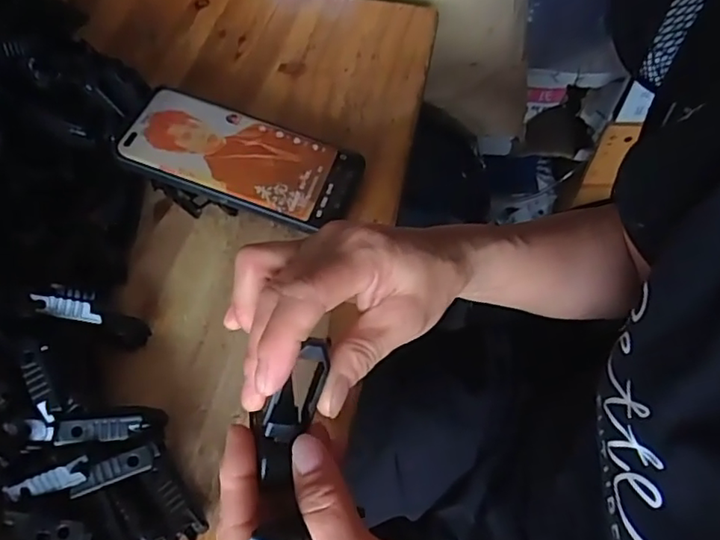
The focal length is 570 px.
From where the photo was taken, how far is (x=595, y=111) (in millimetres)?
999

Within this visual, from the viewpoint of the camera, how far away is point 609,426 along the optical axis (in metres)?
0.275

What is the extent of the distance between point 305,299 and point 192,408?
0.145 metres

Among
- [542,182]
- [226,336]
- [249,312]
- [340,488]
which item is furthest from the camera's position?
[542,182]

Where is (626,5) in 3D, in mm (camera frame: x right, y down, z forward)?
(411, -409, 883)

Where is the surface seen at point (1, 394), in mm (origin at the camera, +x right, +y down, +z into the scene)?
(-178, 62, 285)

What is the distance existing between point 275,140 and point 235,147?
3.1 cm

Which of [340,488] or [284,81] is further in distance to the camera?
[284,81]

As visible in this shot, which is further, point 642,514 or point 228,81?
point 228,81

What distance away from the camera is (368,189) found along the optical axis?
0.416 meters

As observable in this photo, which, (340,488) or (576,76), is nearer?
(340,488)

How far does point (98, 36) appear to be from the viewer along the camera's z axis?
524 mm

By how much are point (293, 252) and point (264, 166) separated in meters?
0.159

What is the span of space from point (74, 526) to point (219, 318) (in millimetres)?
137

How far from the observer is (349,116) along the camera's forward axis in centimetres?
47.3

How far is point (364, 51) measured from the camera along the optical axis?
1.705 feet

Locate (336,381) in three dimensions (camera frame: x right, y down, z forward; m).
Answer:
(-0.010, 0.048, 0.246)

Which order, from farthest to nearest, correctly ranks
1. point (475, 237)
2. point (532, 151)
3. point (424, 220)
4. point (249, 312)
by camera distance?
point (532, 151) → point (424, 220) → point (475, 237) → point (249, 312)

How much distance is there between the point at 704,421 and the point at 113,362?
30.4 centimetres

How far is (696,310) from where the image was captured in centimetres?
23.7

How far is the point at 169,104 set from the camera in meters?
0.416

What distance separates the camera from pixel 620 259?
363 mm

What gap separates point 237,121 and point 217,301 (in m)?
0.140
